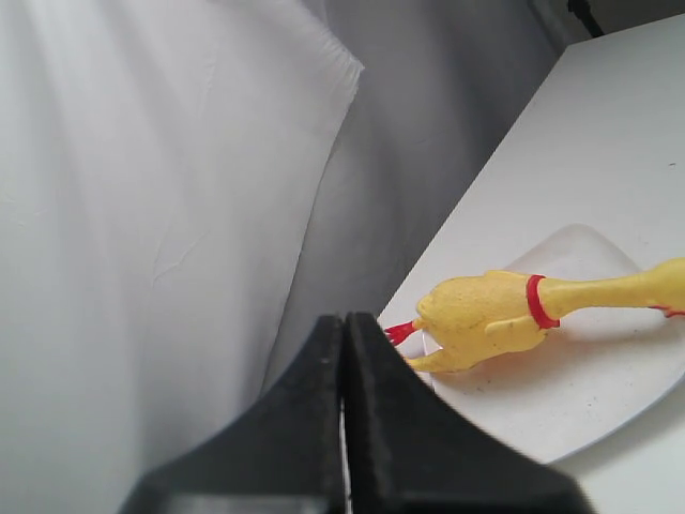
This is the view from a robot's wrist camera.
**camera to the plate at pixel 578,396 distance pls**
Roughly 455 mm from the viewpoint.

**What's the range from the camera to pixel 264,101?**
The depth is 827 mm.

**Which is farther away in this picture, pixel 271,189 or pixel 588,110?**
Pixel 271,189.

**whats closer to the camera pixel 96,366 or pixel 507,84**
Pixel 96,366 is closest.

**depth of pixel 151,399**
That's 772 mm.

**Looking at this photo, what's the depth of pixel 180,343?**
Looks like 794 mm.

